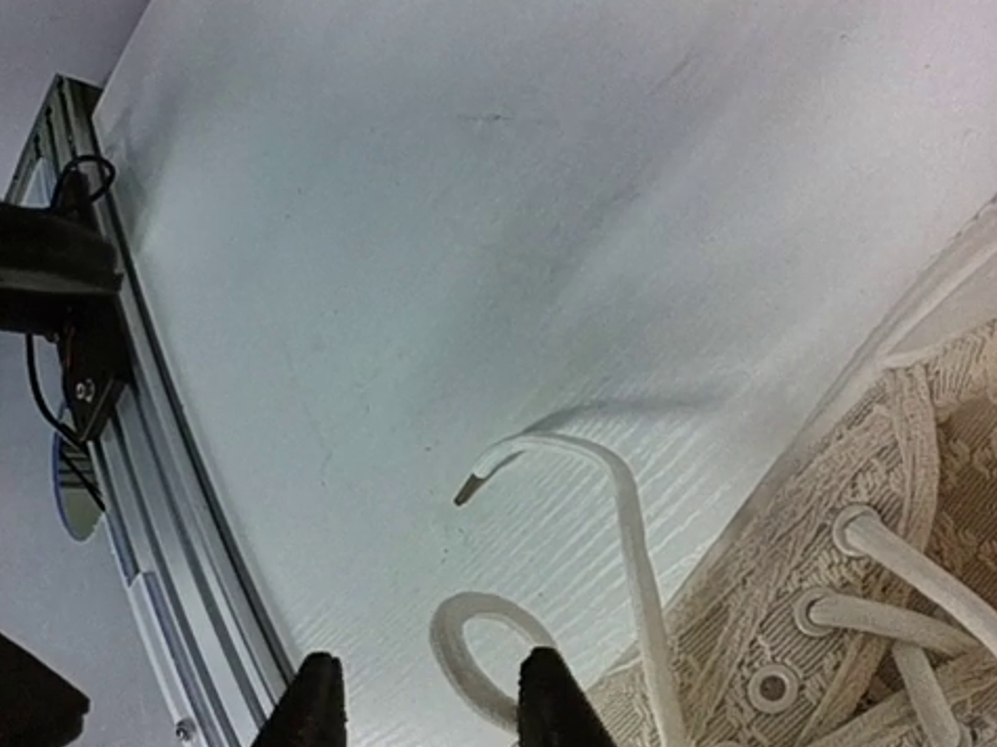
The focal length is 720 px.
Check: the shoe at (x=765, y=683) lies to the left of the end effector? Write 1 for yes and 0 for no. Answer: 0
